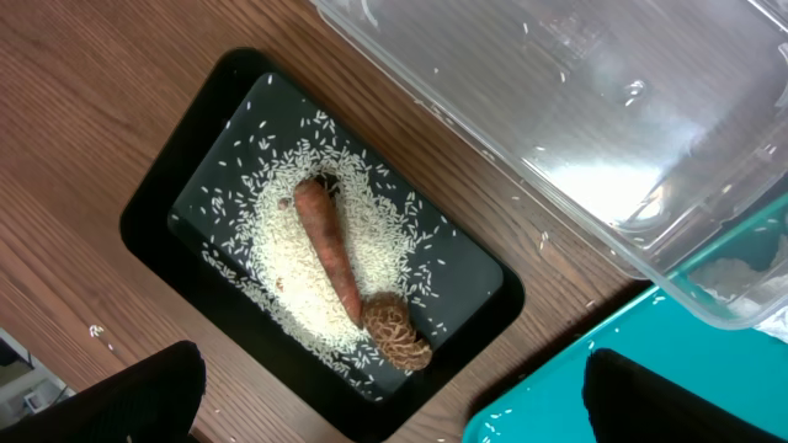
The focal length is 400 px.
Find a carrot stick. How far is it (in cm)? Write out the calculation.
Position in the image: (318, 219)
Edge pixels: (305, 180), (352, 320)
Apparent size = √((352 - 305)² + (320 - 180)²) = 148 px
Real size ≈ 11.6 cm
Distance = focal length × real size / apparent size = 400 × 11.6 / 148 = 31.4 cm
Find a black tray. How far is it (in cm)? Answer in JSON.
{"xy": [168, 231], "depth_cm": 34.6}
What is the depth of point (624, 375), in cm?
8.0
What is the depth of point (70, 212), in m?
0.36
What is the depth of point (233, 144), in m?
0.32
